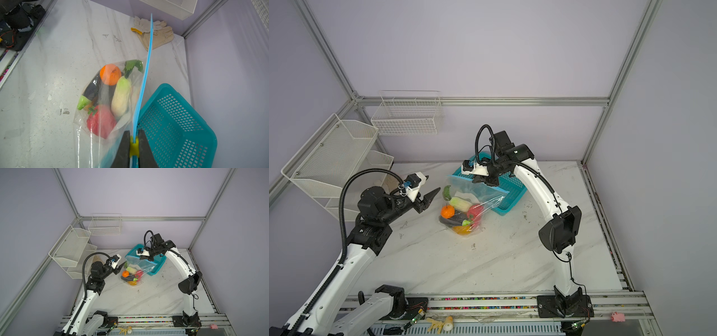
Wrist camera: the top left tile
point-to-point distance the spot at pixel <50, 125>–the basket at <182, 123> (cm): 45.8
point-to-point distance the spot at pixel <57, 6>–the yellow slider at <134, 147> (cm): 59.7
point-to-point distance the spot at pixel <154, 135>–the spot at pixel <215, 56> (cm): 43.2
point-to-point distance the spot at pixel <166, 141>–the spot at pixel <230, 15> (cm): 57.2
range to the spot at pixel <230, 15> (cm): 41.0
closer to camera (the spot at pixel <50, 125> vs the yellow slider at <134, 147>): yellow slider at <134, 147>
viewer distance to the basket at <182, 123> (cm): 38.0
